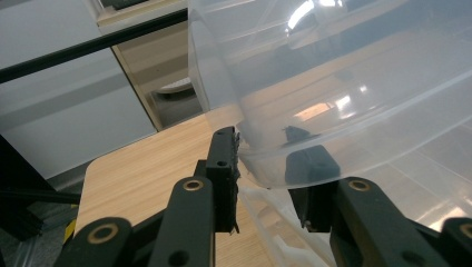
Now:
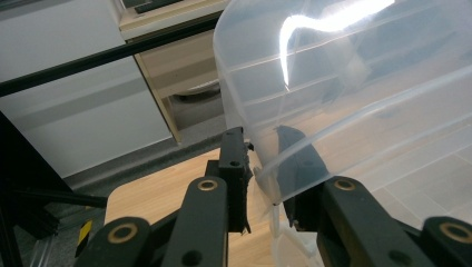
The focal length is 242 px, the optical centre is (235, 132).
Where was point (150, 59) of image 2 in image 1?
[130, 54]
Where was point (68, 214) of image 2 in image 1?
[52, 214]
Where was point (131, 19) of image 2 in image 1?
[109, 15]
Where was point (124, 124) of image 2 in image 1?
[107, 121]
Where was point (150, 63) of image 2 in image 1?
[131, 59]
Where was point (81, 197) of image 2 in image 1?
[66, 195]
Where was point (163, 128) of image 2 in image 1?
[146, 124]
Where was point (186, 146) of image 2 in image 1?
hidden
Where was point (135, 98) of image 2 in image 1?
[117, 94]
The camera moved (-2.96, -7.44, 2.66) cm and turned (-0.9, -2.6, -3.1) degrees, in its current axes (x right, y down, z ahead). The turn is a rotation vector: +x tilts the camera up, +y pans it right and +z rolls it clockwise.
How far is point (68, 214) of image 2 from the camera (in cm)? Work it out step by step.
Same point in image 1: (52, 214)
Lens distortion: small
With the camera's turn undone = (52, 214) rotated by (0.9, 2.6, 3.1) degrees = (66, 198)
Parallax in y = 198 - 214 = -16 px
Pixels from centre = 198 - 132 = 66 px
Depth = (focal length * move down - pixels from centre * move ahead) / parallax = (242 * (-7.44) - 66 * 2.66) / (-16) = (-1800.48 - 175.56) / (-16) = -1976.04 / (-16) = 123.5 cm
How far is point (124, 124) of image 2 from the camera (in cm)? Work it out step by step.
Same point in image 1: (107, 121)
Lens distortion: small
With the camera's turn undone = (107, 121) rotated by (0.9, 2.6, 3.1) degrees = (121, 111)
Parallax in y = 111 - 124 = -13 px
Pixels from centre = 111 - 132 = -21 px
Depth = (focal length * move down - pixels from centre * move ahead) / parallax = (242 * (-7.44) - (-21) * 2.66) / (-13) = (-1800.48 - (-55.86)) / (-13) = -1744.62 / (-13) = 134.2 cm
